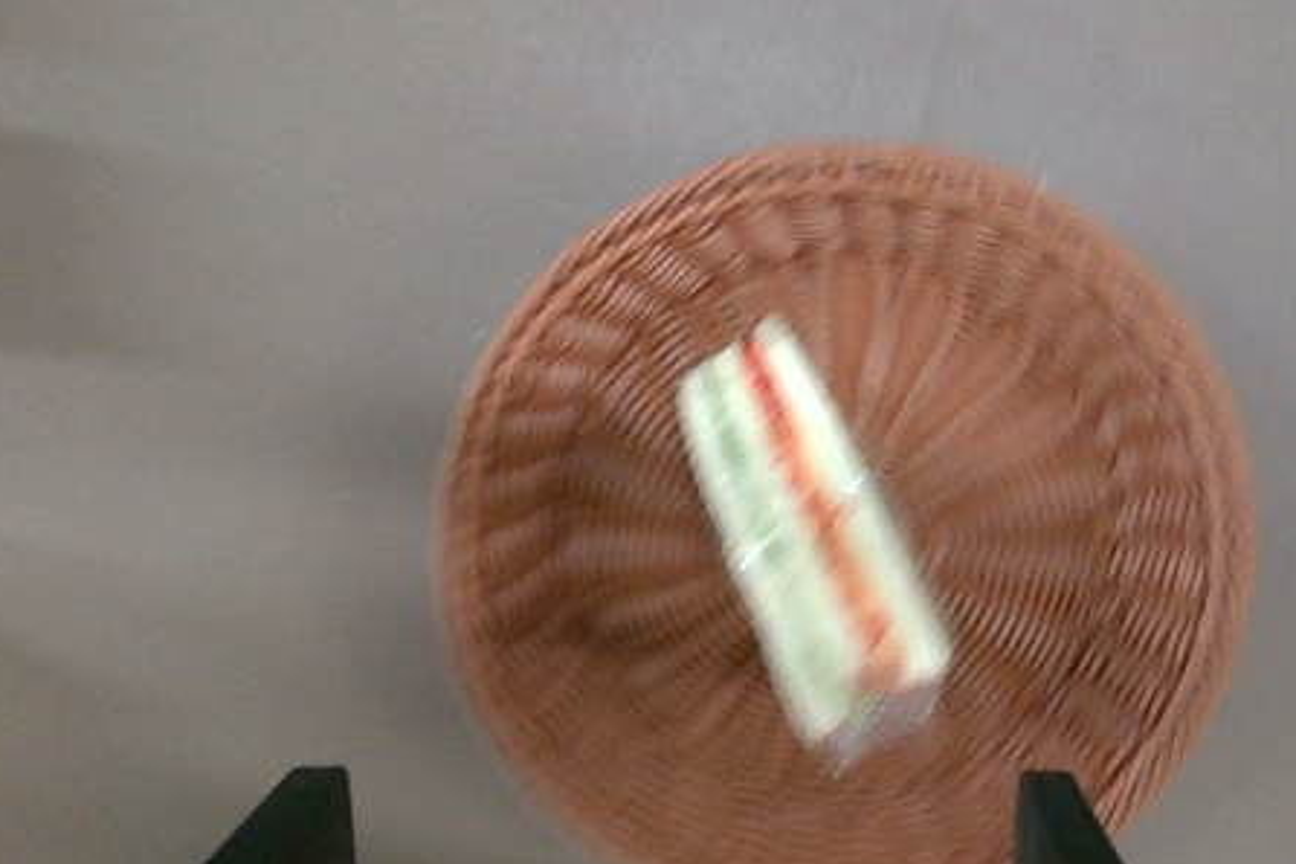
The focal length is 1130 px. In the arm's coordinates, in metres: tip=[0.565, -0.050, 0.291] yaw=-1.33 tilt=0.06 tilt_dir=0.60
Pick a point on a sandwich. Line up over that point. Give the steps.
Sandwich: pixel (813, 569)
Spot straight below the gripper: (749, 513)
Error right in the picture ≈ 0.020 m
Error up in the picture ≈ -0.013 m
Picture right, in the arm's axes = (cos(yaw), sin(yaw)) = (cos(-1.33), sin(-1.33)) = (0.238, -0.971)
Picture up, in the arm's axes = (-sin(yaw), cos(yaw)) = (0.971, 0.238)
Move = error right × picture right + error up × picture up = 0.020 × (0.238, -0.971) + (-0.013) × (0.971, 0.238) = (-0.008, -0.023) m
Goal = tip + move = (0.565, -0.050) + (-0.008, -0.023) = (0.557, -0.073) m
Distance to move = √((-0.008)² + (-0.023)²) = 0.024 m
Lined up already (within 0.02 m)? 0.024 ≥ 0.02, so no
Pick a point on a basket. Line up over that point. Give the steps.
Basket: pixel (569, 503)
Spot straight below the gripper: (749, 513)
Error right in the picture ≈ -0.073 m
Error up in the picture ≈ -0.008 m
Picture right, in the arm's axes = (cos(yaw), sin(yaw)) = (cos(-1.33), sin(-1.33)) = (0.238, -0.971)
Picture up, in the arm's axes = (-sin(yaw), cos(yaw)) = (0.971, 0.238)
Move = error right × picture right + error up × picture up = -0.073 × (0.238, -0.971) + (-0.008) × (0.971, 0.238) = (-0.025, 0.069) m
Goal = tip + move = (0.565, -0.050) + (-0.025, 0.069) = (0.540, 0.019) m
Distance to move = √((-0.025)² + 0.069²) = 0.073 m
Lined up already (within 0.02 m)? 0.073 ≥ 0.02, so no
